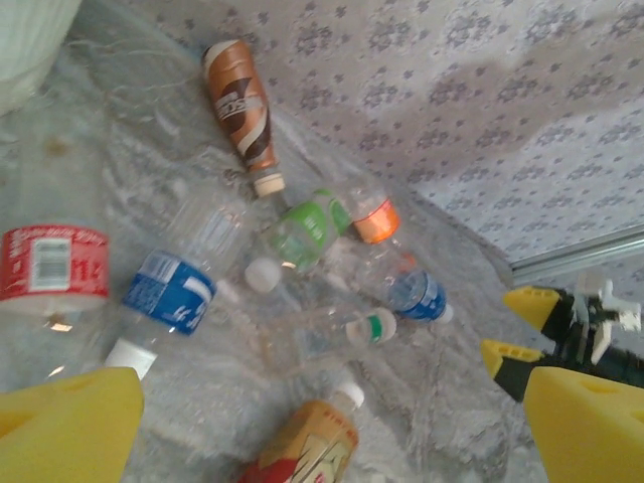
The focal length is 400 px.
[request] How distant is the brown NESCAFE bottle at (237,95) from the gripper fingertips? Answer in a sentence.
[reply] Measured at the fingertips, my distance to the brown NESCAFE bottle at (237,95) is 38.2cm.
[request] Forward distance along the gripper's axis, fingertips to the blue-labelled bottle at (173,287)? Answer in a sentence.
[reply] Along the tool axis, the blue-labelled bottle at (173,287) sits beyond the tool tip by 17.7cm.
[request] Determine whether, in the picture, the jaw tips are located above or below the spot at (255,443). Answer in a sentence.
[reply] The jaw tips appear above the spot at (255,443) in the picture.
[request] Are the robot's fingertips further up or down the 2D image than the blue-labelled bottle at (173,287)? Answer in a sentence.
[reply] In the 2D image, the robot's fingertips appear further down.
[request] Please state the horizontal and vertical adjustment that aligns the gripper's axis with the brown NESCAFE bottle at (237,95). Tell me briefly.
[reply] Shift 9.9cm left and 3.3cm up.
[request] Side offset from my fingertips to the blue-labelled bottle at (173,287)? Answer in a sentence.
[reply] The lateral move that lines the hand up with the blue-labelled bottle at (173,287) is 11.6cm left.
